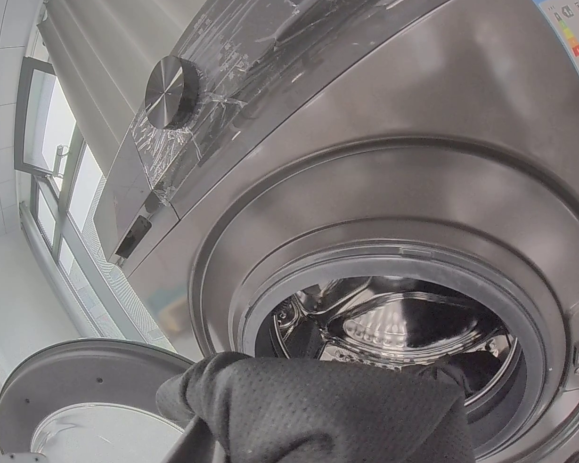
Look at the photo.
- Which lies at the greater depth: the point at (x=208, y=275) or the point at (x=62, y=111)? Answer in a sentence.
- I think the point at (x=62, y=111).
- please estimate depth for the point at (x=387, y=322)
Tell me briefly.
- 52.4 centimetres or so.
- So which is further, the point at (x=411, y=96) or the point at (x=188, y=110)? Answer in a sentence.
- The more distant is the point at (x=188, y=110).
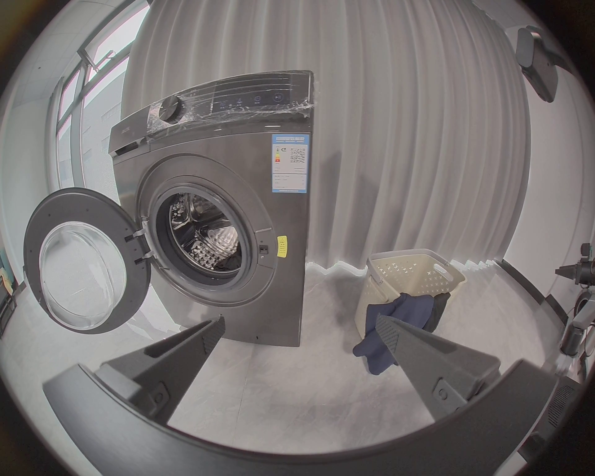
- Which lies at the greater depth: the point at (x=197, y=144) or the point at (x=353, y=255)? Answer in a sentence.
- I think the point at (x=353, y=255).
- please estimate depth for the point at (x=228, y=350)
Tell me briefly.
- 54.3 centimetres or so.
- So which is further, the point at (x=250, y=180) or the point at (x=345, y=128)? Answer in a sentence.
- The more distant is the point at (x=345, y=128).
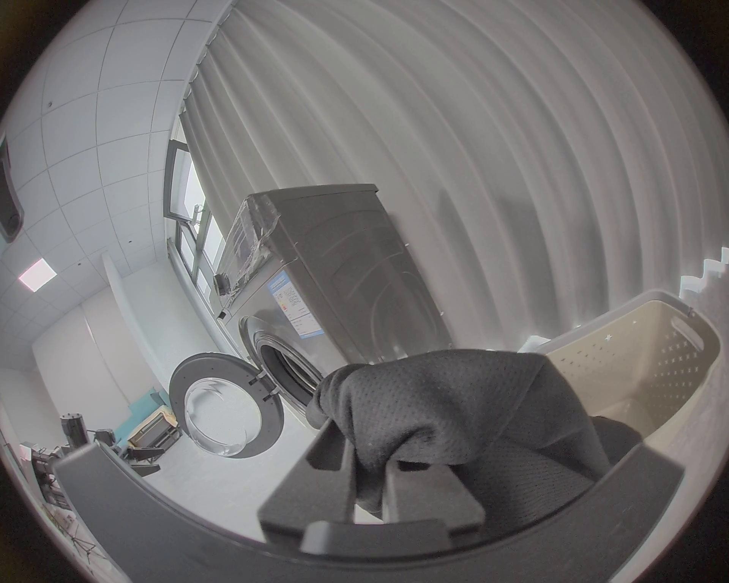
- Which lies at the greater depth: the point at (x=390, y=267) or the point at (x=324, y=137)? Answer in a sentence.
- I think the point at (x=324, y=137).
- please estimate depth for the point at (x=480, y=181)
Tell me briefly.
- 56.6 centimetres or so.
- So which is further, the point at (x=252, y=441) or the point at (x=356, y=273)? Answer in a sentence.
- The more distant is the point at (x=252, y=441).
